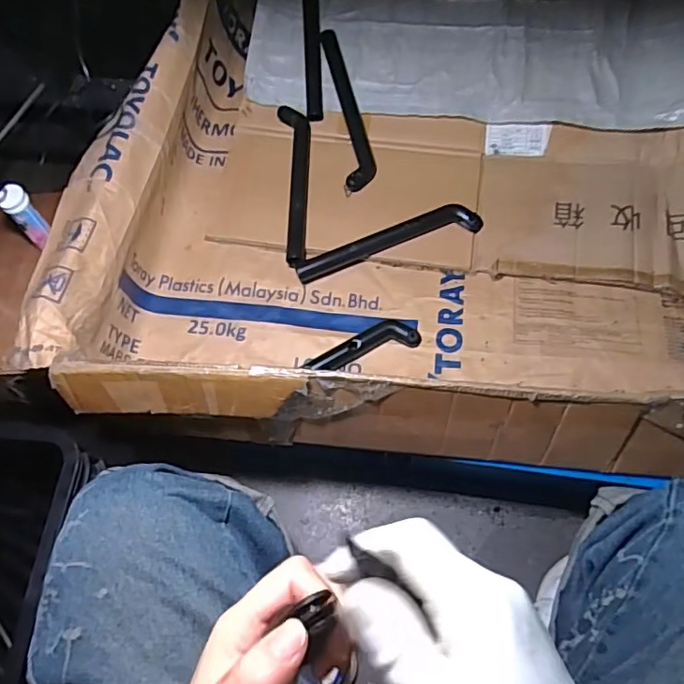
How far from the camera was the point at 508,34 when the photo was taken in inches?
30.35

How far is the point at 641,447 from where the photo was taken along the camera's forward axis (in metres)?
0.58

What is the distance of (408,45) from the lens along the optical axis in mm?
778

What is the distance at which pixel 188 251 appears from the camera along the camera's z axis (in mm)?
755

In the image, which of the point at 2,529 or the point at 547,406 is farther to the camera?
the point at 2,529

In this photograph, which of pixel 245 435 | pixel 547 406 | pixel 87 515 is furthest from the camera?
pixel 245 435

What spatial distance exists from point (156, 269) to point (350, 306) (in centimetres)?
26.0

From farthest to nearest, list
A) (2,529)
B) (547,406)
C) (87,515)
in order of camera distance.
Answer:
(2,529)
(547,406)
(87,515)

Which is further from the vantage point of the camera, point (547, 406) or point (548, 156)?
point (548, 156)

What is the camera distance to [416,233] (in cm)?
72.7

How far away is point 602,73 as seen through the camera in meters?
0.73

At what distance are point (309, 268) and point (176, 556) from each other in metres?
0.40

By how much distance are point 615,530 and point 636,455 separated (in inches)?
5.86

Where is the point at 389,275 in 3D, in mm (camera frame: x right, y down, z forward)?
(61, -85, 727)

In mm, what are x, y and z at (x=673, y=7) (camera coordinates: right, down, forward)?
(409, -413, 697)

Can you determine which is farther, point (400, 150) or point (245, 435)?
point (400, 150)

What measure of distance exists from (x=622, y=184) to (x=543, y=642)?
2.152 ft

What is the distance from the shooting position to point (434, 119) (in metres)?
0.77

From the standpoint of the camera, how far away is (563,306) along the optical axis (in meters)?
0.69

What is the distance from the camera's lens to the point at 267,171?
0.78 metres

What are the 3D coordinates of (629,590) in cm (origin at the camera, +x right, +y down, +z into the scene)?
(21.9, 18.9, 42.9)

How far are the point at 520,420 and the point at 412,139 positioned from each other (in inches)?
16.75

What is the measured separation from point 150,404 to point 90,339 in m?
0.12
